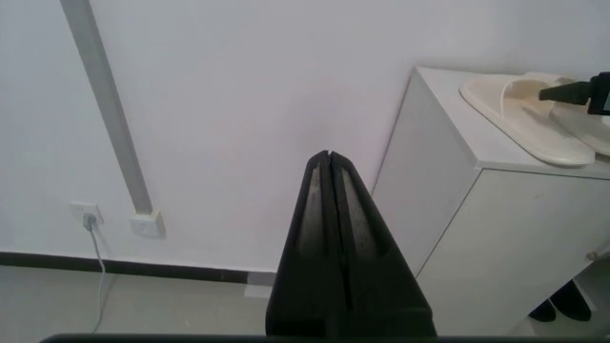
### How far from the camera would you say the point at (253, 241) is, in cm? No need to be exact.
80

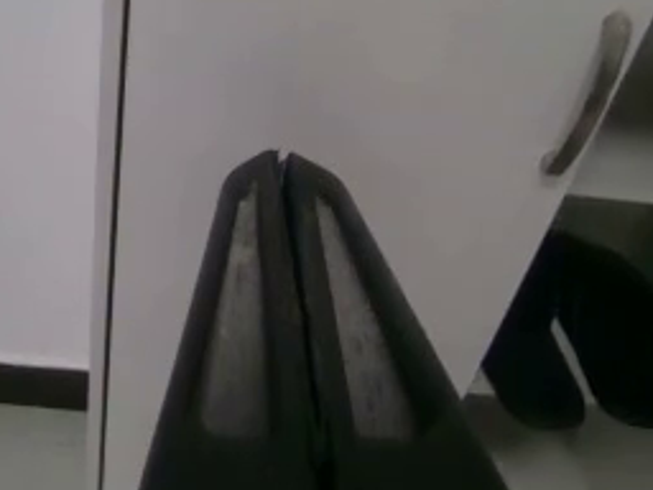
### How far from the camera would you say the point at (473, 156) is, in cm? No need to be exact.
40

